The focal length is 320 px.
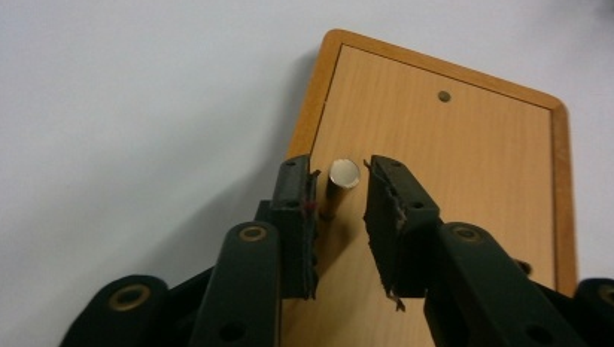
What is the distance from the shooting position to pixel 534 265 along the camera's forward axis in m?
0.121

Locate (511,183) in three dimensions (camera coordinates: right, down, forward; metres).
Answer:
(0.085, 0.004, 0.132)

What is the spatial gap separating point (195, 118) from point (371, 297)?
0.106 m

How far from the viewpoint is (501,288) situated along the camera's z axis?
0.055 meters

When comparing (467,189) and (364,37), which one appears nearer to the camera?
(467,189)

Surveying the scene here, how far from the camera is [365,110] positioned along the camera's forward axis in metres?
0.138

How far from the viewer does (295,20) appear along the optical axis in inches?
6.83

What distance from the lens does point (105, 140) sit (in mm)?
139

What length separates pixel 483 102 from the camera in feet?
0.477

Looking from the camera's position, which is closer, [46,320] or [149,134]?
[46,320]

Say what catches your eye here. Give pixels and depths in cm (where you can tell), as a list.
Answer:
- board (458,164): 13.3 cm
- short metal pin (345,173)

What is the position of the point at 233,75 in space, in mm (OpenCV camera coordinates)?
(-36, -48, 157)

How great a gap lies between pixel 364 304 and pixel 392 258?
0.041m

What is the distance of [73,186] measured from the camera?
13.1 cm

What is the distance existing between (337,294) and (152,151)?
9.7 centimetres

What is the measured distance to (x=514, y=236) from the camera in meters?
0.124

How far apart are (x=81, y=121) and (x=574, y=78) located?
25.9 cm

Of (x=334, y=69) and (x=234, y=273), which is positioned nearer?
(x=234, y=273)
